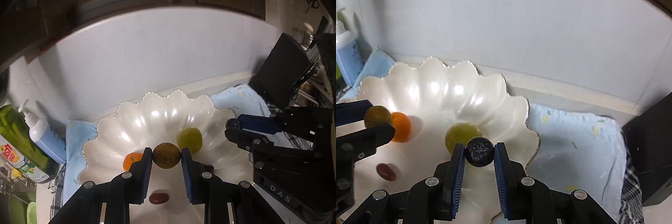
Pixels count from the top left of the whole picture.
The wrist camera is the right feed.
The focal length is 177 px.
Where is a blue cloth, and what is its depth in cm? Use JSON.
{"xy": [568, 132], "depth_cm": 25.9}
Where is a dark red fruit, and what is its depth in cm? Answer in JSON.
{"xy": [386, 171], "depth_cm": 19.3}
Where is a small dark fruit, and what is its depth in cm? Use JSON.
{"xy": [479, 151], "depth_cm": 11.8}
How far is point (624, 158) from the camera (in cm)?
20.3
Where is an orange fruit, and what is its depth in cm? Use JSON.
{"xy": [401, 123], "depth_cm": 23.0}
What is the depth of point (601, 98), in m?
0.270
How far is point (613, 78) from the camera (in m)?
0.242
